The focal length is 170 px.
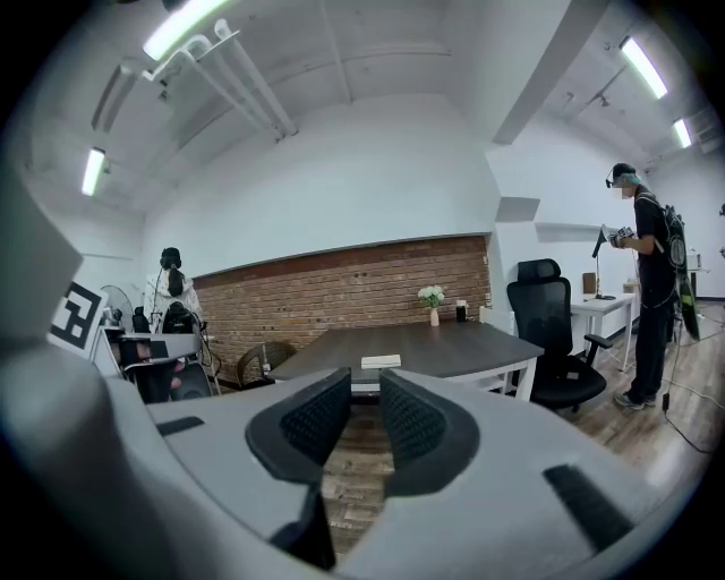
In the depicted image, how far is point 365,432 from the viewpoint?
1078 millimetres

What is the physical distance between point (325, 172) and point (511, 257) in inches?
65.46

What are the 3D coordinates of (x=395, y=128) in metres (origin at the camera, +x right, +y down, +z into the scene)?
(0.287, -1.427, 1.228)

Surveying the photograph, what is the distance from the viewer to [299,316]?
1.497 m

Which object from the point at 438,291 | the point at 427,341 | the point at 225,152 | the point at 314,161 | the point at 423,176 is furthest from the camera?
the point at 225,152

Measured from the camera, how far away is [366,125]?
1.268 meters

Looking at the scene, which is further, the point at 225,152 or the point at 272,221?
the point at 225,152

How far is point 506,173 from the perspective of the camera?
898 millimetres

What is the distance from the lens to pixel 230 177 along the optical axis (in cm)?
150.5

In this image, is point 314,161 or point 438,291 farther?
point 314,161

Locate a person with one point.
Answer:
[650, 296]

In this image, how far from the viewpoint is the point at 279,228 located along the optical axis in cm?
138.2

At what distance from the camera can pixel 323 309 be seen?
1462mm

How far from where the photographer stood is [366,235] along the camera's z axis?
50.04 inches

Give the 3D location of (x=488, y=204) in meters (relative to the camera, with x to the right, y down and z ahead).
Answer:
(0.962, -0.621, 1.083)

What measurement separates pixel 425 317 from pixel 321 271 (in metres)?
0.964

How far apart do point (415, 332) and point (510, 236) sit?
104.1 centimetres

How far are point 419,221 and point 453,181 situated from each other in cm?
46.5
